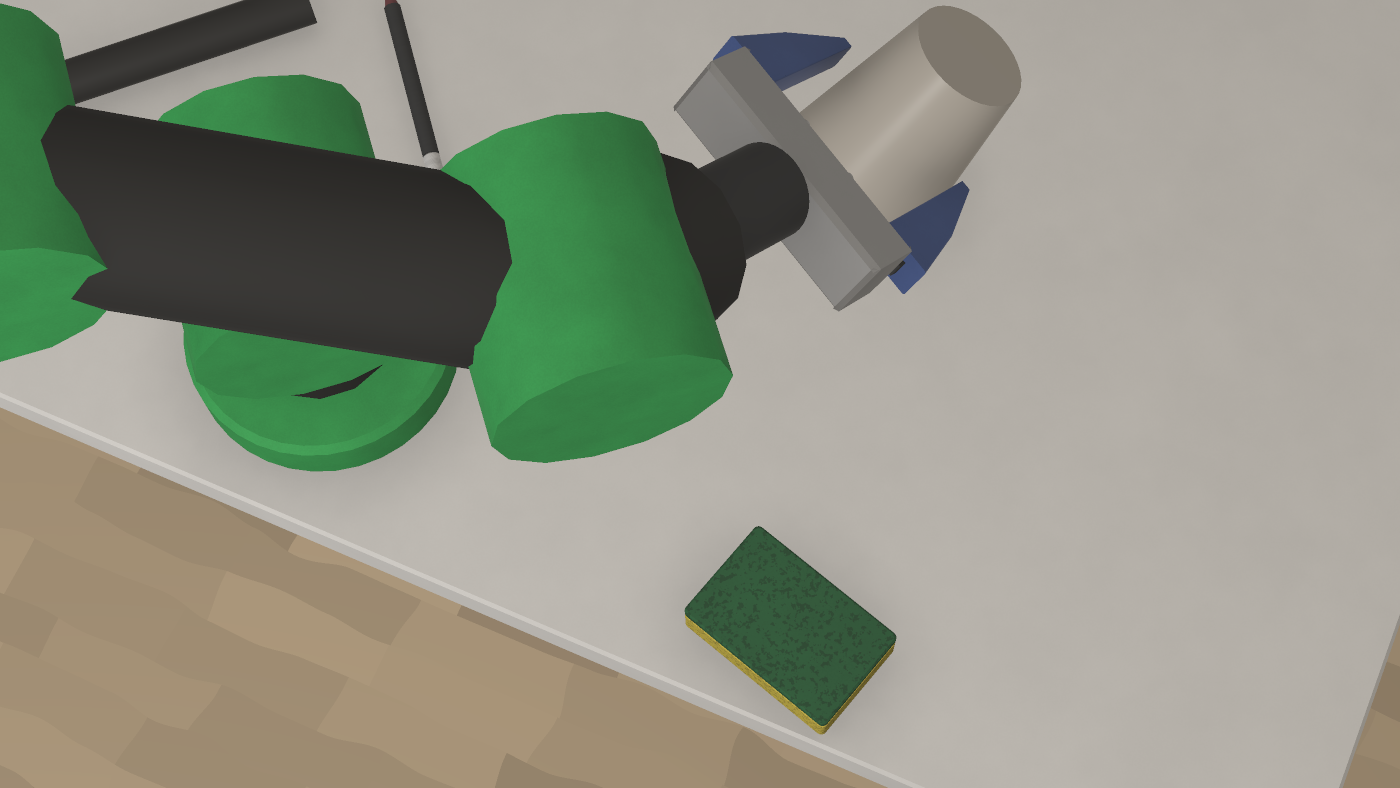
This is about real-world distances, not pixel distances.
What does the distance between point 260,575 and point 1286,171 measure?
3.778 feet

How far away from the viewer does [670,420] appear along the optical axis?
1.079m

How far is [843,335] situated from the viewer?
1293 mm

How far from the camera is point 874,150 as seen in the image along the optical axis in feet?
4.041

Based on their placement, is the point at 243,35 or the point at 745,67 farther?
the point at 243,35

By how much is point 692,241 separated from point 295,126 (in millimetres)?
205

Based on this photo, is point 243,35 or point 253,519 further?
point 253,519

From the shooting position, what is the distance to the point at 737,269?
1.086 m

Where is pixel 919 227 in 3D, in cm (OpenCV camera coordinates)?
(10.9, -8.3, 119.3)

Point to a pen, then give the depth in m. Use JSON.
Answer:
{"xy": [412, 85], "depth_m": 1.337}

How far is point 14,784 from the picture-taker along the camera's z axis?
2113 mm

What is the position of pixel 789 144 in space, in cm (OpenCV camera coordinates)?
(4.3, -12.0, 116.1)

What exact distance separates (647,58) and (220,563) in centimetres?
98.3

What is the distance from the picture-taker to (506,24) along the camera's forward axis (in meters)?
1.359

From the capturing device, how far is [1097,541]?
1.252m

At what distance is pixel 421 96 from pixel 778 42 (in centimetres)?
23.0

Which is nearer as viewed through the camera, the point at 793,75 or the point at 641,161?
the point at 641,161

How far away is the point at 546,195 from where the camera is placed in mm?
1021
